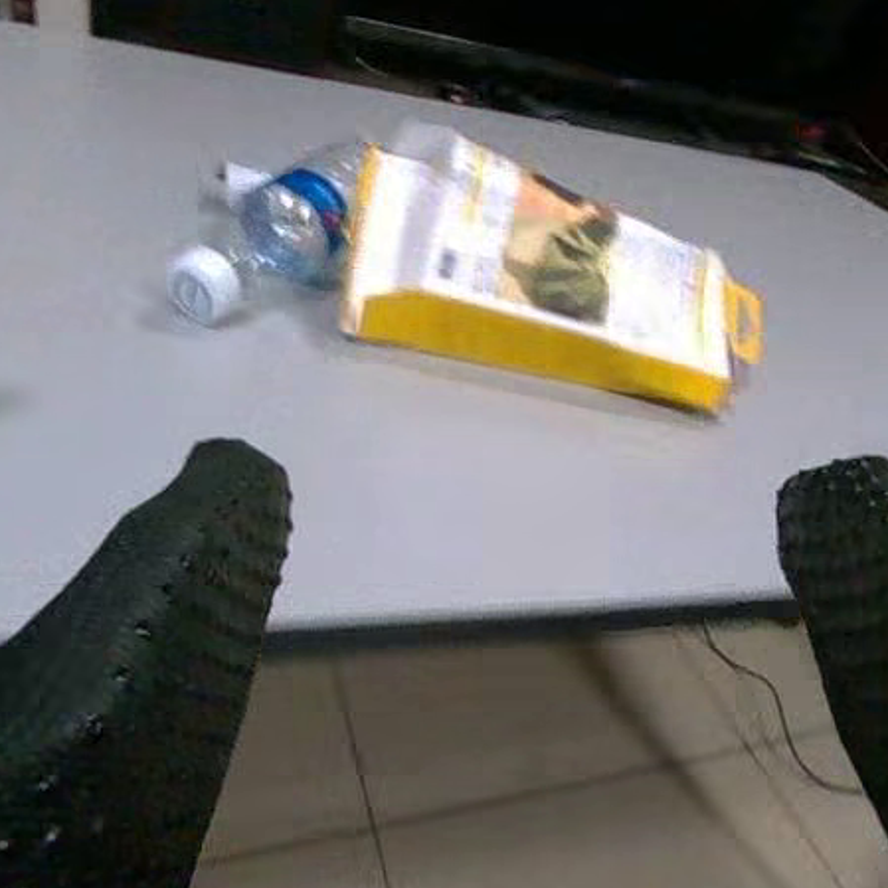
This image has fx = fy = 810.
(1) Is a finger opening of 7 cm too small for the package? (yes/no)
Solution: yes
(2) Horizontally, relative to the package, is the bottle left or right in the picture?
Solution: left
